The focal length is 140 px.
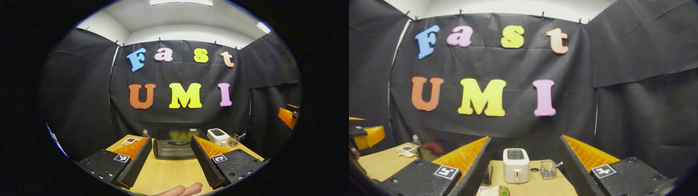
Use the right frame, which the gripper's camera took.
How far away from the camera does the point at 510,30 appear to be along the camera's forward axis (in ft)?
3.427

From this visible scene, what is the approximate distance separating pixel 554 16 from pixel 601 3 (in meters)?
1.094

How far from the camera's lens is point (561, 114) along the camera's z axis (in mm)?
1013

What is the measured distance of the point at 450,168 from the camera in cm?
7.2

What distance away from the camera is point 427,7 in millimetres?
1056

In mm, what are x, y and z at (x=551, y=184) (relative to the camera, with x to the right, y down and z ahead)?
(143, 506, 535)

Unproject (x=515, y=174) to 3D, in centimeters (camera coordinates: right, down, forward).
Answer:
(-3.5, 41.4, 54.4)

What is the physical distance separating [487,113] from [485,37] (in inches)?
28.61

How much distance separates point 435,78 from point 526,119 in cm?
82.5

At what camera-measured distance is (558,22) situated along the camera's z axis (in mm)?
1089

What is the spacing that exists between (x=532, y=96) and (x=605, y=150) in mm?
776

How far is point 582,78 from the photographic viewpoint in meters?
1.052

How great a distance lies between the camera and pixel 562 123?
1.005 metres

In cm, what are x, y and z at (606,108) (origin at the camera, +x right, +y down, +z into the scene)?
(64.8, 10.3, 91.0)

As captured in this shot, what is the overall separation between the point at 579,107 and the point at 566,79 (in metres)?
0.277

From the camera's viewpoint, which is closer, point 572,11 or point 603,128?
point 603,128

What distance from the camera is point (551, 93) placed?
1012 millimetres

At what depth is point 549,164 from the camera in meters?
0.648

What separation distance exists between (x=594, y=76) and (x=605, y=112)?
374mm
